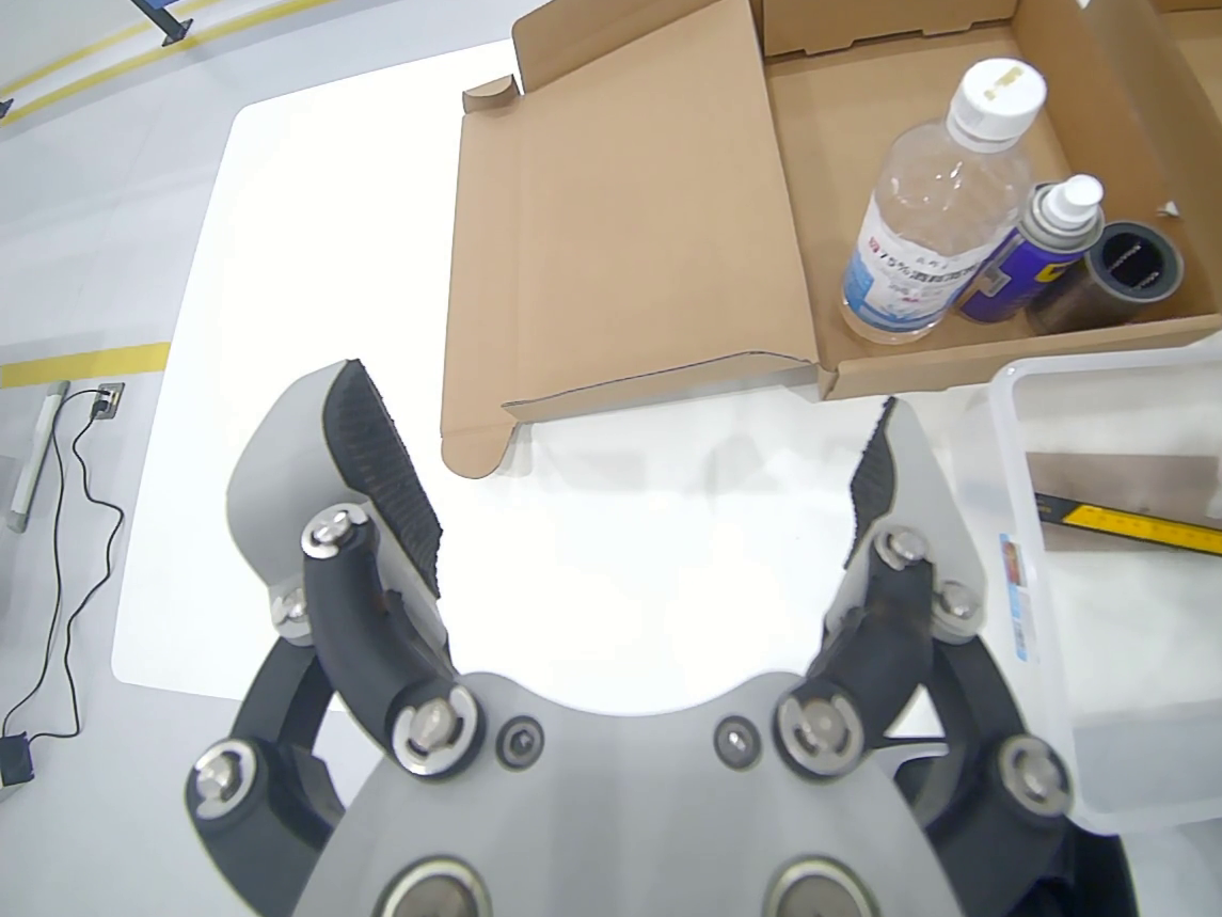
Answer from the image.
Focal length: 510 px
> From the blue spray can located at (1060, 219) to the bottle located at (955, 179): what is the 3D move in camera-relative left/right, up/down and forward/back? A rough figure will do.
7 cm left, then 0 cm up, then 3 cm back
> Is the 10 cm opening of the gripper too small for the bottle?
nope
